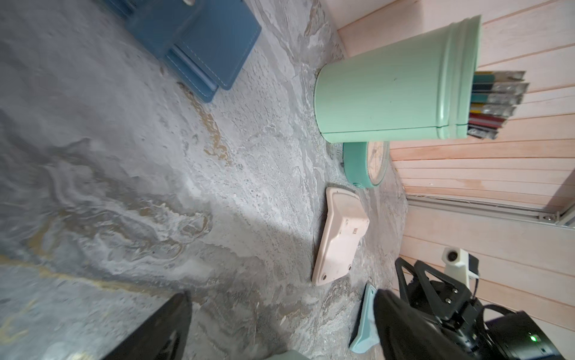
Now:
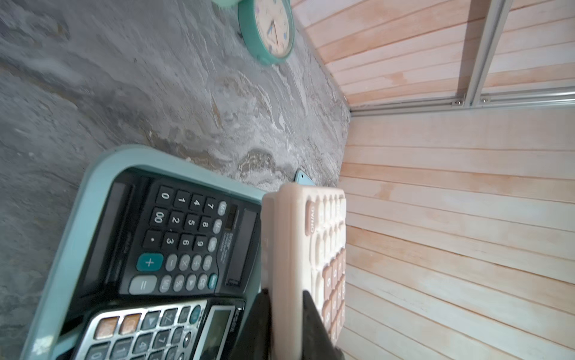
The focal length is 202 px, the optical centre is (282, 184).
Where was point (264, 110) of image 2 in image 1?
hidden
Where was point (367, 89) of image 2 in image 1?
[431, 185]
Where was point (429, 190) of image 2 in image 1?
hidden
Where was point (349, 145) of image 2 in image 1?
[404, 235]
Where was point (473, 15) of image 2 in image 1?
out of view
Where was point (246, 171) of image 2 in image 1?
[328, 306]
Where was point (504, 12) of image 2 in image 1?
out of view
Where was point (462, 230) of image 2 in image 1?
out of view
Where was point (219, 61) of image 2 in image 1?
[323, 197]
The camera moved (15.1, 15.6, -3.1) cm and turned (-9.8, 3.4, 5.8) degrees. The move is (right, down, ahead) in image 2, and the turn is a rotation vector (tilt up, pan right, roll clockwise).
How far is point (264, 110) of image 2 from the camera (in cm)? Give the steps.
In image 1: hidden, so can't triangulate
Depth ≈ 43.7 cm
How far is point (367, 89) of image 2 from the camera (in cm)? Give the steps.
In image 1: (431, 185)
Lens distortion: small, but non-square pixels can throw off triangulation
Depth ≈ 72.7 cm
